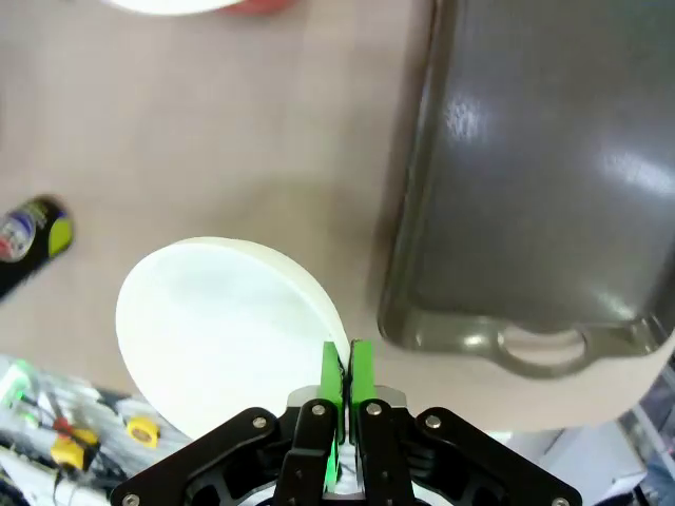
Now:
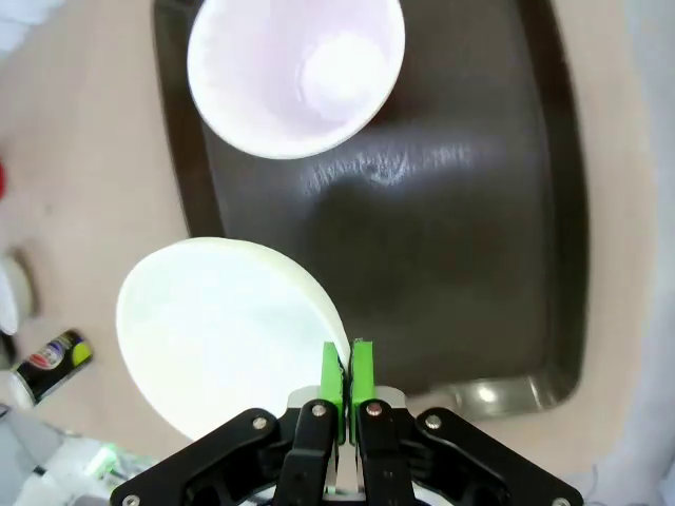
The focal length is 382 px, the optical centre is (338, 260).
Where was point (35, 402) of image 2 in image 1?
out of view
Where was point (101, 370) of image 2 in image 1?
[80, 266]
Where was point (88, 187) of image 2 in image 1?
out of view
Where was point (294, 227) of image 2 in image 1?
[528, 124]
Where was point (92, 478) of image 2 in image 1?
[1, 406]
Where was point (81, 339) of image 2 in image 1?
[61, 213]
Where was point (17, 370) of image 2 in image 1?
out of view
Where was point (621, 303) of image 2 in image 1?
out of view
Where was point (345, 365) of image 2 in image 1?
on the gripper
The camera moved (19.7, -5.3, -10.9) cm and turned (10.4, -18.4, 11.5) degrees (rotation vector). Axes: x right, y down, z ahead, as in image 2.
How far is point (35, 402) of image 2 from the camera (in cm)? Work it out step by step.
Same point in image 1: out of view, so can't triangulate
Depth ≈ 30.7 cm
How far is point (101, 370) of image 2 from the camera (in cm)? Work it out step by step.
Same point in image 1: (80, 266)
Lens distortion: too large to triangulate
Depth ≈ 40.9 cm
